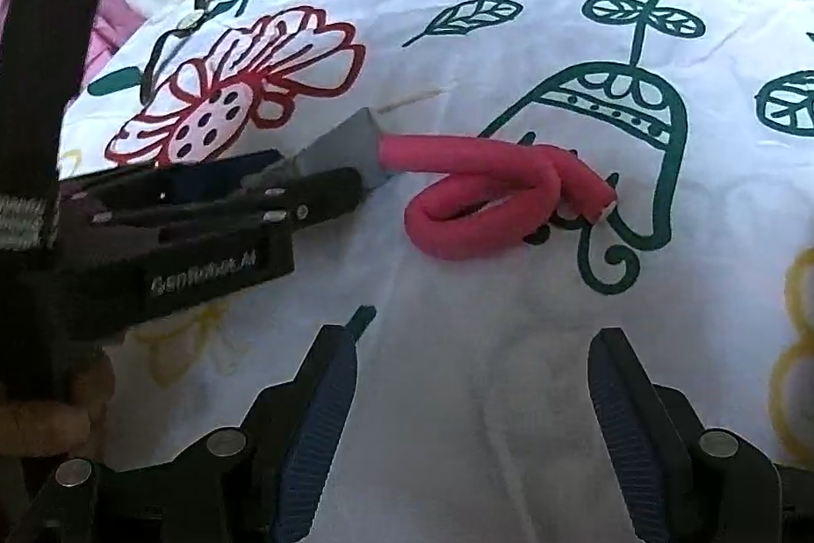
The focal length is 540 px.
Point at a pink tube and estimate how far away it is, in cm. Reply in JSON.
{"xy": [503, 198], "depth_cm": 20.5}
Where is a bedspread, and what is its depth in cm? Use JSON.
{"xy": [731, 57], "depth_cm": 24.3}
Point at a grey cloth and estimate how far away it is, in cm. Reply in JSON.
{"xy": [349, 148], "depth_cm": 23.2}
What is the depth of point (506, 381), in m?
0.172
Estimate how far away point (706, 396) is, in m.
0.152
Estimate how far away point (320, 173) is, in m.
0.213
